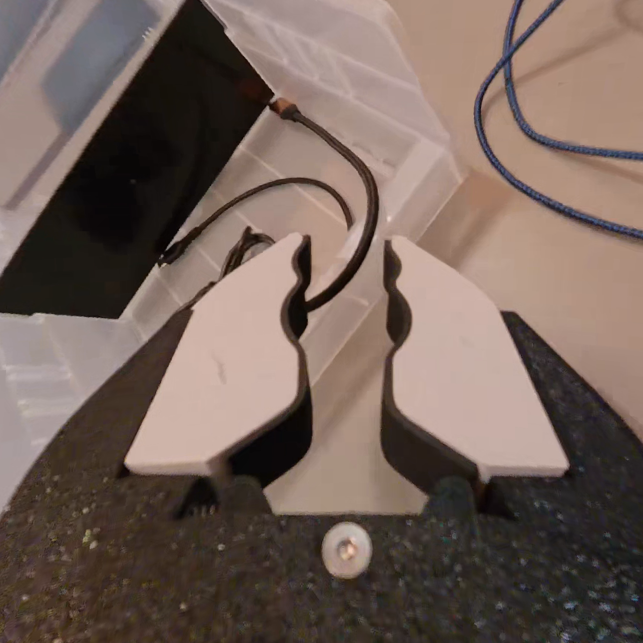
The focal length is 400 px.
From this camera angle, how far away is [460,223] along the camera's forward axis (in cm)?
18.2

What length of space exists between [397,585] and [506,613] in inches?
0.47

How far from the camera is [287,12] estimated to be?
13.8cm

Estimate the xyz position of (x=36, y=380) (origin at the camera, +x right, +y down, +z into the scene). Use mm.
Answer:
(-138, 26, 214)

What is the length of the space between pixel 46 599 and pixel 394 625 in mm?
41

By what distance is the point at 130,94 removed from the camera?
194 millimetres

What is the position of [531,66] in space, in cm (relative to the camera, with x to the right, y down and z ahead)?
(10.1, -12.3, 17.2)

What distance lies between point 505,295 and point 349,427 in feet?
0.311

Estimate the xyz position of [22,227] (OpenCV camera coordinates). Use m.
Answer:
(-0.218, -0.073, 0.308)

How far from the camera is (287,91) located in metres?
0.233

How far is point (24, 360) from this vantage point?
22.0cm

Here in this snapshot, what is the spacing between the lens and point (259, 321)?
3.62 inches

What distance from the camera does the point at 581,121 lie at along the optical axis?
159 mm

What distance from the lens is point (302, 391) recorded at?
0.250ft

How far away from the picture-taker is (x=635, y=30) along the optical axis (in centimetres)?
15.1
